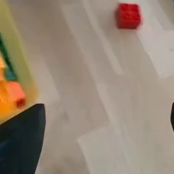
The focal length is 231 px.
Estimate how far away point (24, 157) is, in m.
0.080
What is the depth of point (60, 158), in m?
0.253
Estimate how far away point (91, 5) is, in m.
0.342
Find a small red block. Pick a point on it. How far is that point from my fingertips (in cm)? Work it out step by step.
Where the fingertips would meet: pixel (106, 117), depth: about 10.9 cm
Small red block: pixel (128, 15), depth: about 32.4 cm
Ahead = object depth - fingertip depth = 32.4 - 10.9 = 21.5 cm
Right of the fingertips: about 5.1 cm
Down from the fingertips: about -10.8 cm
Total distance = sqrt(ahead^2 + right^2 + down^2) = sqrt(21.5^2 + 5.1^2 + (-10.8)^2) = 24.6 cm
